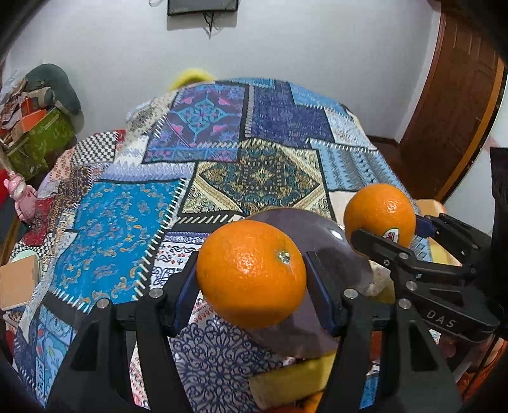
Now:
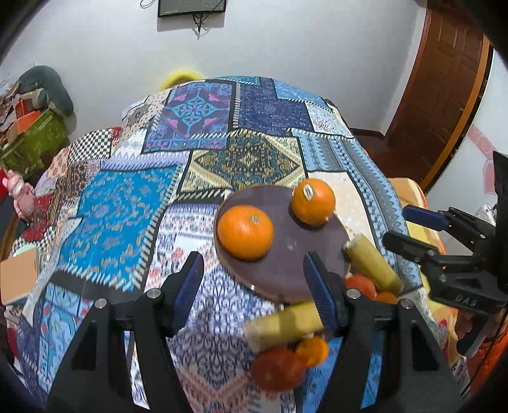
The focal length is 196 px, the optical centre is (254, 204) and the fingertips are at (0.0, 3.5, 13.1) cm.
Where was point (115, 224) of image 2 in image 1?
[108, 249]
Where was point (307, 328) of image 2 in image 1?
[319, 383]
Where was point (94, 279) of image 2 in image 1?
[86, 310]
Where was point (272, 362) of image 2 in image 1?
out of view
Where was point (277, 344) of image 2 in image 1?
[284, 403]
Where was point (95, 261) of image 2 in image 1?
[86, 291]
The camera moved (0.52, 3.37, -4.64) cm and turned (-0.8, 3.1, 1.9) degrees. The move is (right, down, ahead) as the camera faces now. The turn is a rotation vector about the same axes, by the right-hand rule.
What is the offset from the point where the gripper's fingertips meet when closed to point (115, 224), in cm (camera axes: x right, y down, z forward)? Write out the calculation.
In image 1: (108, 249)
Lens distortion: too large to triangulate
Depth by eye ≈ 24.3 cm
Right of the camera ≈ -21.3 cm
Down from the camera ≈ 3.0 cm
Offset = (right, down, depth) - fingertips = (-21.3, 3.0, 24.3) - (0.0, 3.5, 13.1) = (-21.3, -0.5, 11.2) cm
Between the fingers? no
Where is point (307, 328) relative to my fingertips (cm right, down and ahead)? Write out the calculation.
In image 1: (319, 383)
Lens distortion: too large to triangulate
Depth by eye ≈ 16.1 cm
Right of the camera ≈ 5.2 cm
Down from the camera ≈ 12.2 cm
Offset = (right, down, depth) - fingertips = (5.2, 12.2, 16.1) - (0.0, 3.5, 13.1) = (5.2, 8.7, 3.0) cm
Between the fingers? no
